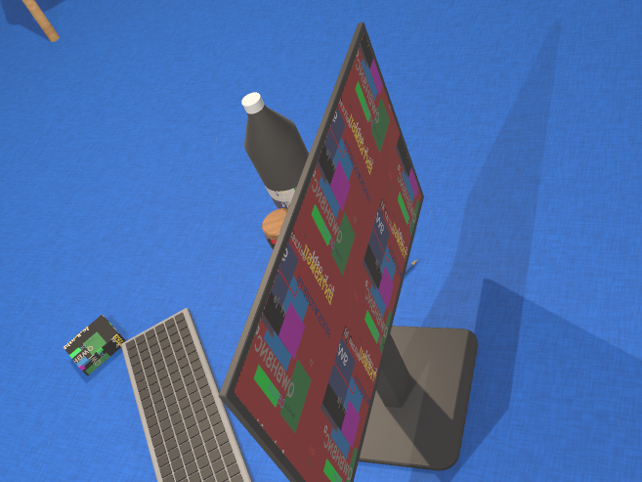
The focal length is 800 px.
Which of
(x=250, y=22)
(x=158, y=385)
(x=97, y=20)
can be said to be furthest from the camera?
(x=97, y=20)

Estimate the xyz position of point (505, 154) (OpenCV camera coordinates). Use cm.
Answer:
(32.1, -14.9, 138.7)

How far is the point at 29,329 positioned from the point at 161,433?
1.396 feet

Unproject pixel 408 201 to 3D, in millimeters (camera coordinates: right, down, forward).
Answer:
(124, -55, 1124)

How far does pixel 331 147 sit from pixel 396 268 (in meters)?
0.256

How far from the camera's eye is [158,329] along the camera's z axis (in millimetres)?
1368

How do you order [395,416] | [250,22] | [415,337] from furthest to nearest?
[250,22] → [415,337] → [395,416]

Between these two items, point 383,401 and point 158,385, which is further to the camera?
point 158,385

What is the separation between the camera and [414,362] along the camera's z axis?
3.824 feet

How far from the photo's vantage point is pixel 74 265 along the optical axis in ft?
5.182

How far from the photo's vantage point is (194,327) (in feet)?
4.453

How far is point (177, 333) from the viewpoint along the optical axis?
4.421 feet

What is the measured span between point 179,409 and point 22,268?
1.896ft

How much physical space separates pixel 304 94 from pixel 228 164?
0.752 ft

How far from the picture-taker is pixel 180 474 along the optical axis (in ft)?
3.827

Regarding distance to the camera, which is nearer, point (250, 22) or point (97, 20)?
point (250, 22)

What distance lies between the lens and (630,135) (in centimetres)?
132.2

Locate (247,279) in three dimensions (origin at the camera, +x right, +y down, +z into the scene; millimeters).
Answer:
(-128, 67, 1400)

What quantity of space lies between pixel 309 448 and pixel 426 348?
39.3cm

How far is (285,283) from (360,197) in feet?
0.710

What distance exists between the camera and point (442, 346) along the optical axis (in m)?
1.167

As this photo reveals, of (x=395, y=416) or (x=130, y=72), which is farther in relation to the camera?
(x=130, y=72)

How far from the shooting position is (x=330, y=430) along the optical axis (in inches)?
34.38
